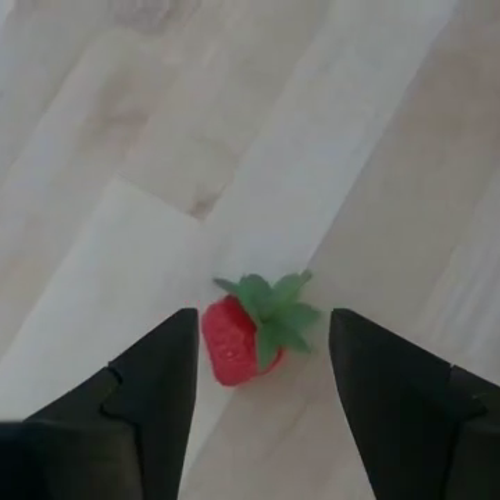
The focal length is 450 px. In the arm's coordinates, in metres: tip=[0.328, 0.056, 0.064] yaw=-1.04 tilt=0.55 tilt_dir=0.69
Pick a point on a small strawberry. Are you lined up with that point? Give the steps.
Small strawberry: at (254, 324)
Going straight down, the gripper lands at: (268, 335)
Gap right in the picture: about -0.005 m
Gap up in the picture: about 0.004 m
Picture right, in the arm's axes = (cos(yaw), sin(yaw)) = (cos(-1.04), sin(-1.04)) = (0.506, -0.862)
Picture up, in the arm's axes = (-sin(yaw), cos(yaw)) = (0.862, 0.506)
Move = gap right * picture right + gap up * picture up = -0.005 * (0.506, -0.862) + 0.004 * (0.862, 0.506) = (0.001, 0.006) m
Goal = tip + move = (0.328, 0.056) + (0.001, 0.006) = (0.329, 0.062) m
Distance to move = sqrt(0.001^2 + 0.006^2) = 0.006 m
Lined up (within 0.02 m)? 0.006 < 0.02, so yes
